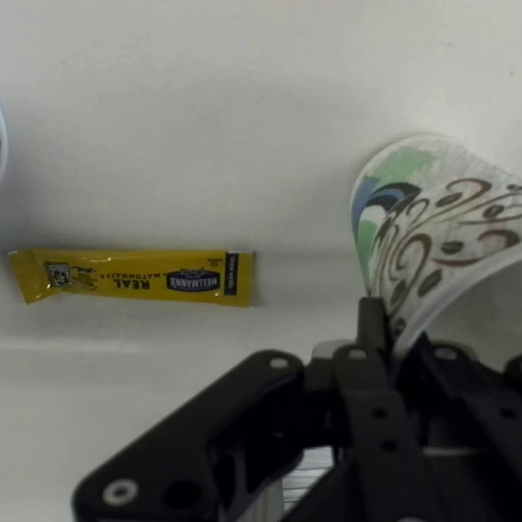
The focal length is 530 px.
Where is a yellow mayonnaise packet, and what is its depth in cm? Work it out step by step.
Location: (130, 275)
Opposite edges: (13, 274), (253, 279)
Apparent size = √((253 − 13)² + (279 − 274)²) = 240 px
True size ≈ 11.3 cm
Distance from the camera = focal length × true size ÷ apparent size = 530 × 11.3 ÷ 240 = 25.0 cm
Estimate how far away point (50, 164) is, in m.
0.227
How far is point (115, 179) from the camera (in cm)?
23.2
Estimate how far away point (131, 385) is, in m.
0.302
